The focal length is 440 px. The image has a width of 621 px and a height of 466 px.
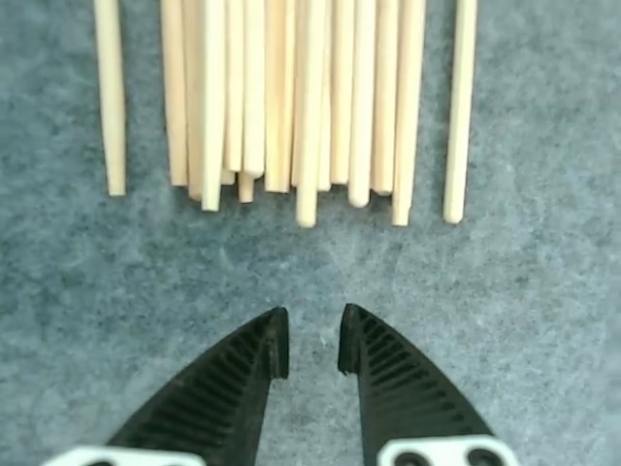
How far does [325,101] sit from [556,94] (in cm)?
7.5

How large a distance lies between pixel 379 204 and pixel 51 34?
10.1 centimetres

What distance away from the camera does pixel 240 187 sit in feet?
0.397

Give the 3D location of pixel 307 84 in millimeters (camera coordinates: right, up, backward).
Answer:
(-4, 39, -116)

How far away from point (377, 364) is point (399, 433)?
20 mm

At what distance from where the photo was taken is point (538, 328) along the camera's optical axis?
0.461 ft

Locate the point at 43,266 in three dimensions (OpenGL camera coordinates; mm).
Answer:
(-75, -9, -119)

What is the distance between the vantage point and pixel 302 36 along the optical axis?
0.116 m

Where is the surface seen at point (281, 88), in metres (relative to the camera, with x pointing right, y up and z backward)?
(-0.011, 0.039, -0.118)

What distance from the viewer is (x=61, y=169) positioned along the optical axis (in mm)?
118

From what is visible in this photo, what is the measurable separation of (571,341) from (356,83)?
10.6cm

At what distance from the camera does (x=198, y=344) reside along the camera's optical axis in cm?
12.5

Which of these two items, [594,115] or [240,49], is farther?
[594,115]

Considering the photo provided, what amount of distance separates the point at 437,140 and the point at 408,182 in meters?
0.020

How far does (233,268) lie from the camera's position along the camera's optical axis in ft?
0.413

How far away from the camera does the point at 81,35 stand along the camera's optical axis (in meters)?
0.118

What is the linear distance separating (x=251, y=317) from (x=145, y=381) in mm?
34

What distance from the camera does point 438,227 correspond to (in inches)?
5.30

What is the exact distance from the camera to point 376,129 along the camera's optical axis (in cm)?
12.2
